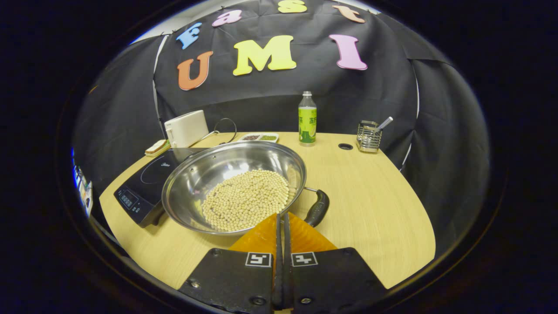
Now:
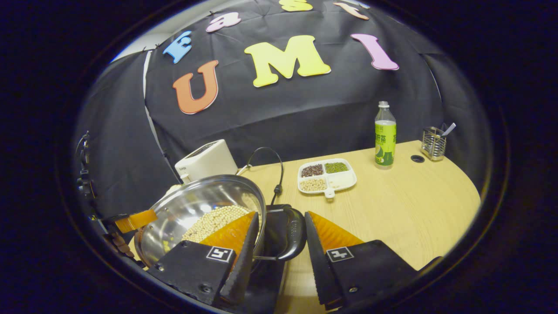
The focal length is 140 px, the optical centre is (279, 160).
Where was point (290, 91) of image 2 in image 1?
[259, 81]
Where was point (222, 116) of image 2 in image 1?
[207, 94]
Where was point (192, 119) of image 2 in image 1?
[185, 93]
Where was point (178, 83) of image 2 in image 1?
[182, 65]
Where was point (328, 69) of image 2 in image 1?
[294, 66]
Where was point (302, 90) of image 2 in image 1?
[268, 80]
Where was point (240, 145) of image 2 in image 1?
[214, 116]
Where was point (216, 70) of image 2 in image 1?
[210, 59]
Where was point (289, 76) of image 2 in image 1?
[260, 68]
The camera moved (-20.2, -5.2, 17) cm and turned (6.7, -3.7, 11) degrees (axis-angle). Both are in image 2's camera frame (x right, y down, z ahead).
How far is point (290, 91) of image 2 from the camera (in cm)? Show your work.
Match in image 1: (259, 81)
Lens distortion: too large to triangulate
Depth ≈ 53.8 cm
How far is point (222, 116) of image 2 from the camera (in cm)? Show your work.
Match in image 1: (207, 94)
Lens distortion: too large to triangulate
Depth ≈ 60.4 cm
